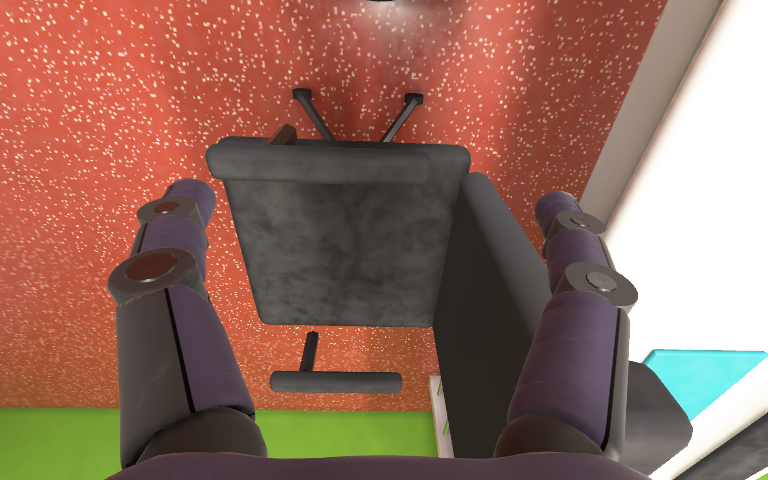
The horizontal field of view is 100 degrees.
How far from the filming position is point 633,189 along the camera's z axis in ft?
1.414

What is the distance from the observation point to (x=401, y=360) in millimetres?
1878

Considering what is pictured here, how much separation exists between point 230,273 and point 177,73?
82.1 cm

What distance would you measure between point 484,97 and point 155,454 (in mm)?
1185

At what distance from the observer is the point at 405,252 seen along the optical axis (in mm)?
745

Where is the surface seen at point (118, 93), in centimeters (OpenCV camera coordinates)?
(-85.0, -46.9, 104.1)

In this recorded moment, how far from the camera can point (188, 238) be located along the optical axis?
0.098 m

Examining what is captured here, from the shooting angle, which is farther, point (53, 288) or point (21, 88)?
point (53, 288)

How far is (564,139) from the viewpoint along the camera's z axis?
3.755 feet

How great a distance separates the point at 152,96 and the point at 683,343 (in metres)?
1.518

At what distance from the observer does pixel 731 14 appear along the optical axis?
0.318m

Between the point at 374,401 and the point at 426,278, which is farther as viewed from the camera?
the point at 374,401

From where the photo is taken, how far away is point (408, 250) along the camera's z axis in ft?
2.432

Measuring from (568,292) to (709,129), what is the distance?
45.3cm

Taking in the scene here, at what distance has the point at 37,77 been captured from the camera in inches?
39.84

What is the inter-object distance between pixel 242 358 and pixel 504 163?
1.701 meters

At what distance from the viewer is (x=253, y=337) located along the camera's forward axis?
1.744 metres

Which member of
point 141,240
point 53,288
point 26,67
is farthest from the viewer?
point 53,288

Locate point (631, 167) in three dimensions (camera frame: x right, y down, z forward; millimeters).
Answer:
(350, -102, 460)

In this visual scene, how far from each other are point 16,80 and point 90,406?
6.830ft

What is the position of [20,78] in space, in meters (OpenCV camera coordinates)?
(-1.132, -0.503, 1.013)

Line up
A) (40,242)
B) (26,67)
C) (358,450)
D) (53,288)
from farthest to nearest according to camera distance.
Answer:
(358,450) → (53,288) → (40,242) → (26,67)

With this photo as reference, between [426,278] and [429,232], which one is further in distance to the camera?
[426,278]
